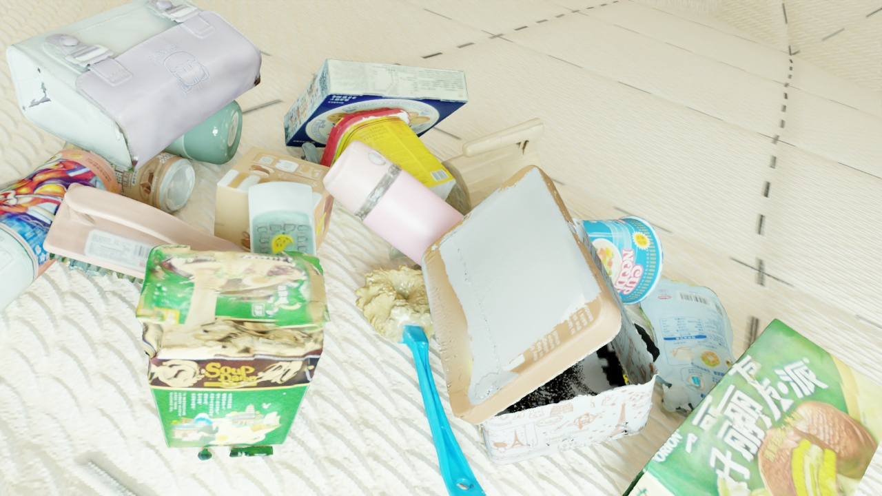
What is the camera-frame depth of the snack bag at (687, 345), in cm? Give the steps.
Opposite edges: (663, 278), (694, 408)
Physical size across the view ≈ 13.3 cm
Size in pixels = √((694 − 663)² + (408 − 278)²) = 134 px
Focal length ≈ 630 px
Depth = focal length × physical size ÷ size in pixels = 630 × 13.3 ÷ 134 = 62.5 cm
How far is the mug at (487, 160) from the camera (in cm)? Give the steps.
Opposite edges: (450, 192), (543, 131)
Physical size across the view ≈ 13.3 cm
Size in pixels = √((543 − 450)² + (192 − 131)²) = 111 px
Depth = focal length × physical size ÷ size in pixels = 630 × 13.3 ÷ 111 = 75.5 cm
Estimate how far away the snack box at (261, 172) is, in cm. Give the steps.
Opposite edges: (215, 197), (333, 197)
Physical size across the view ≈ 11.7 cm
Size in pixels = 333 − 215 = 118 px
Depth = focal length × physical size ÷ size in pixels = 630 × 11.7 ÷ 118 = 62.5 cm
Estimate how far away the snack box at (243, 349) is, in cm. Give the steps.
Opposite edges: (231, 251), (232, 455)
Physical size across the view ≈ 14.2 cm
Size in pixels = √((232 − 231)² + (455 − 251)²) = 204 px
Depth = focal length × physical size ÷ size in pixels = 630 × 14.2 ÷ 204 = 43.9 cm
